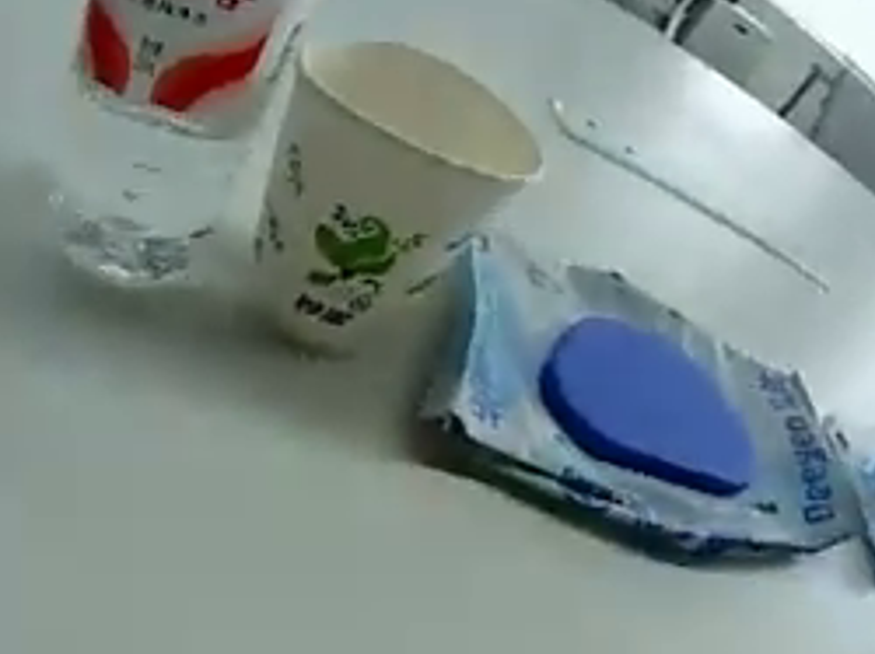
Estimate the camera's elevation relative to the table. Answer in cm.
15.6 centimetres
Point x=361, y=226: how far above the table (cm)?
5.1 centimetres
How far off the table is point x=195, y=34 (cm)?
8.5 centimetres
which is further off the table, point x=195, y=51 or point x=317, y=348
point x=195, y=51
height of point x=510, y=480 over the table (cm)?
0.0 centimetres
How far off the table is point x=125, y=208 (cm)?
2.8 centimetres
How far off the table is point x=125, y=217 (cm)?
2.5 centimetres
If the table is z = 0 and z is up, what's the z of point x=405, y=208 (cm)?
6.1 centimetres
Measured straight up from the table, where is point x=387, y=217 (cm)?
5.7 centimetres
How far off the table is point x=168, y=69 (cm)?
7.5 centimetres
